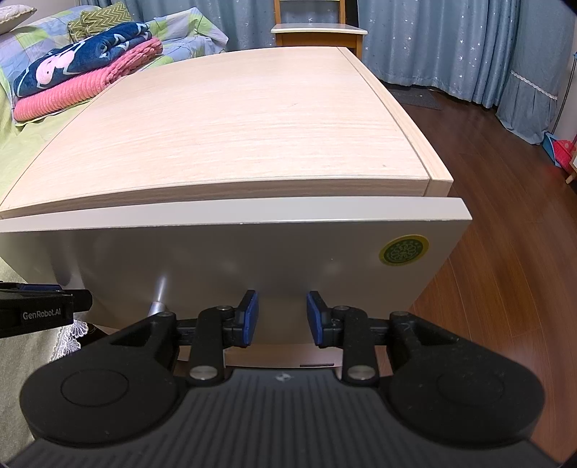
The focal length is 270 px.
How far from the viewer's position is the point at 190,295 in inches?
5.70

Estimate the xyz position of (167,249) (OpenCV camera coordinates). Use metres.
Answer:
(-0.055, 0.007, 0.117)

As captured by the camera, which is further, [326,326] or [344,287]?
[344,287]

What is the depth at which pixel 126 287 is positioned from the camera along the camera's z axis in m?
0.144

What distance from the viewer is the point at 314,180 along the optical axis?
0.145 m

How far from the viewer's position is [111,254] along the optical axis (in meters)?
0.121

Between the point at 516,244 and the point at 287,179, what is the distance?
1.007m

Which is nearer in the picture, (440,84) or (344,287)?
(344,287)

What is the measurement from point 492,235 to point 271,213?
0.961 m

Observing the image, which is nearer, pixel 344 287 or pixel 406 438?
pixel 406 438

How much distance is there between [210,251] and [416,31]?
174.9cm

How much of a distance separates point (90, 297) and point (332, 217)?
172 millimetres

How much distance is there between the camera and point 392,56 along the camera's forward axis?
1300mm

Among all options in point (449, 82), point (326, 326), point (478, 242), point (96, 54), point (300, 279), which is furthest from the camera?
point (449, 82)

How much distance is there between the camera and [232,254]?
0.389 feet

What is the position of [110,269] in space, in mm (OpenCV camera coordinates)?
(-101, 20, 131)

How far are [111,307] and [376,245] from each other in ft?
0.610

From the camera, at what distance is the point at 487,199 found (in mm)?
850

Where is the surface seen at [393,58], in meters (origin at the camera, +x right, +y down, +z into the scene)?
(0.659, -1.078, 1.305)

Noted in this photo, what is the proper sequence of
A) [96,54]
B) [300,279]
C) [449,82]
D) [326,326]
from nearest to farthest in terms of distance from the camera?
[326,326] < [300,279] < [96,54] < [449,82]

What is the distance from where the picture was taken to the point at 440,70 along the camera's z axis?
4.163 feet

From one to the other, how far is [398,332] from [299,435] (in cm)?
5.2

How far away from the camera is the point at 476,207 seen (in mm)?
824
